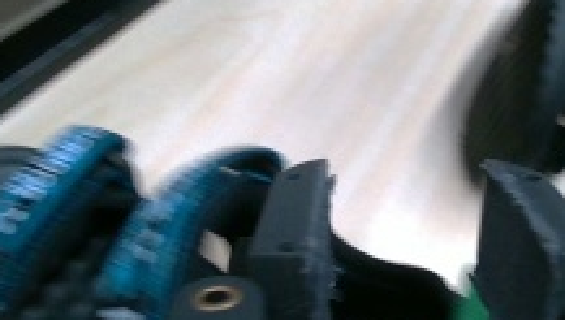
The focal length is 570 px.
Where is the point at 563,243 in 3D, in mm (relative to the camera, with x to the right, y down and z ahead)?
(39, 11, 73)

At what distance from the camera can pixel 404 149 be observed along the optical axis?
0.885 feet

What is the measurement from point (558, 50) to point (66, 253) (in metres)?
0.183

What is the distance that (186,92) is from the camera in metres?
0.284

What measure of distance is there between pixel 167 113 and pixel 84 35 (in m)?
0.061

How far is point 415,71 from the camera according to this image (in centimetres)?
31.1

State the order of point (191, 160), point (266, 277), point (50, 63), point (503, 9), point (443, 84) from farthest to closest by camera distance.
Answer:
point (503, 9) → point (443, 84) → point (50, 63) → point (191, 160) → point (266, 277)

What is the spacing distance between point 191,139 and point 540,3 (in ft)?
0.537

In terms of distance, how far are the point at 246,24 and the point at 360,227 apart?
5.80 inches

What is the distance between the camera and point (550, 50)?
20.7 centimetres

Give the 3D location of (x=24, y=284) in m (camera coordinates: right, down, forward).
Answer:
(-0.057, 0.028, 0.134)

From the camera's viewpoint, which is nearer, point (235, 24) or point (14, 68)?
point (14, 68)

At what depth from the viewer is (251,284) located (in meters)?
0.074

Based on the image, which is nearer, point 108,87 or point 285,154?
point 285,154

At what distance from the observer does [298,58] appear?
12.18 inches

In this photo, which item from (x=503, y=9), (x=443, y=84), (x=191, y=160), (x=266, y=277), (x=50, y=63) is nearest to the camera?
(x=266, y=277)

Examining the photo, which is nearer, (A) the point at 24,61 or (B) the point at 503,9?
(A) the point at 24,61

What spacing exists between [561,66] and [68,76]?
222 millimetres

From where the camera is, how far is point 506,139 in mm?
222

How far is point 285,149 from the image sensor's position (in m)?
0.263

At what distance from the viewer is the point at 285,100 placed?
286 millimetres

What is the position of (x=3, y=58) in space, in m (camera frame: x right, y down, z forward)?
(-0.125, -0.046, 0.273)
